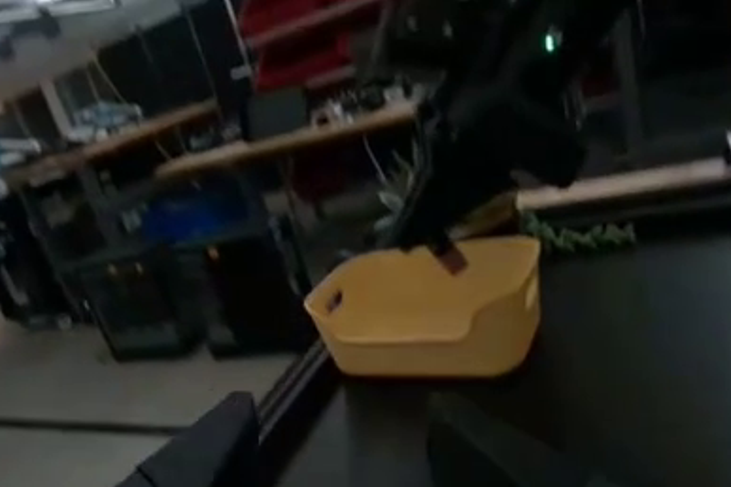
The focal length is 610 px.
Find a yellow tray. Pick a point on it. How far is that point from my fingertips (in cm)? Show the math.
Where the fingertips would meet: pixel (334, 419), depth ~ 11.0 cm
Yellow tray: pixel (414, 319), depth ~ 47.5 cm
Forward = object depth - fingertip depth = 47.5 - 11.0 = 36.5 cm
Right of the fingertips ~ 9.6 cm
Down from the fingertips ~ -1.4 cm
Straight-line distance = sqrt(forward**2 + right**2 + down**2) = sqrt(36.5**2 + 9.6**2 + (-1.4)**2) = 37.8 cm
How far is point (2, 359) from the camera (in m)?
3.569
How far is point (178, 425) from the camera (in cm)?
220.9
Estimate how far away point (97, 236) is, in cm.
343.4
